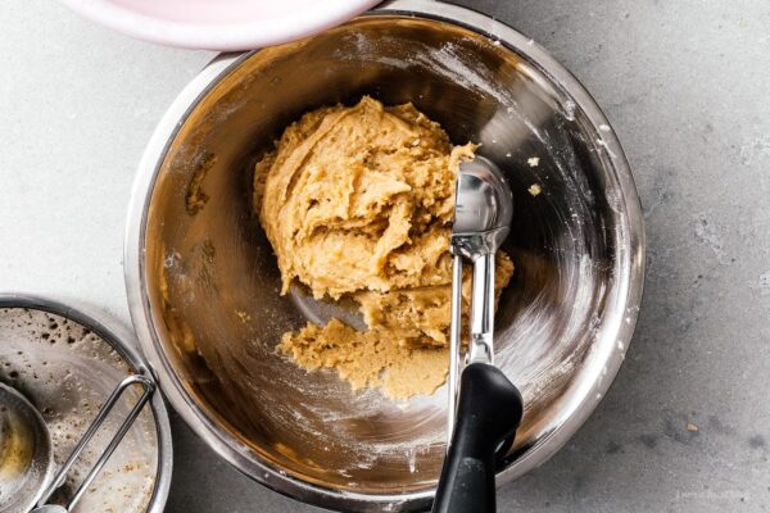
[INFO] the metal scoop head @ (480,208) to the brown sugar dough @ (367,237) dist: 6cm.
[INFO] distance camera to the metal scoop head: 66cm.
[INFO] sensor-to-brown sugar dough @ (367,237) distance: 67cm.
